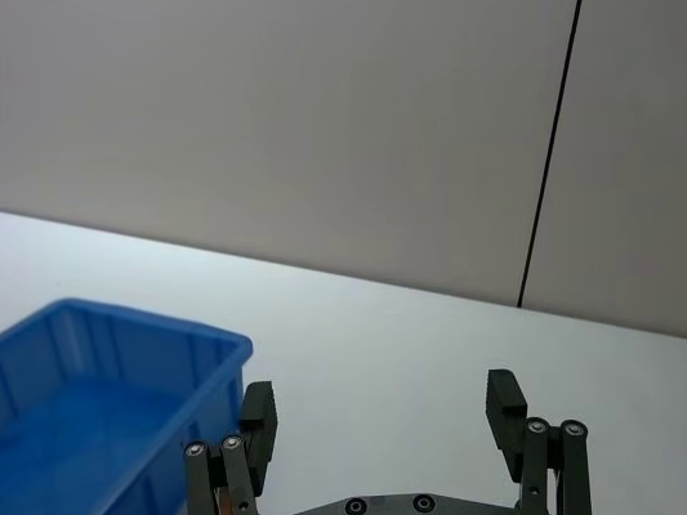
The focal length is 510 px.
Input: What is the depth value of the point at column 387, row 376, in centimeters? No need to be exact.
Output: 45
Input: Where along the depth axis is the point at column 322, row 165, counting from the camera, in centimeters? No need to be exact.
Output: 57
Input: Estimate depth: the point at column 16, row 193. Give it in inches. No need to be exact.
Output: 29
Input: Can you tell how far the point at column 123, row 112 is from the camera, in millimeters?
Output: 628
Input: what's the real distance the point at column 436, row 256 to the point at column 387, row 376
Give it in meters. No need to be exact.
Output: 0.17
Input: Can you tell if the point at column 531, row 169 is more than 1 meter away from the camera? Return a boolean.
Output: False
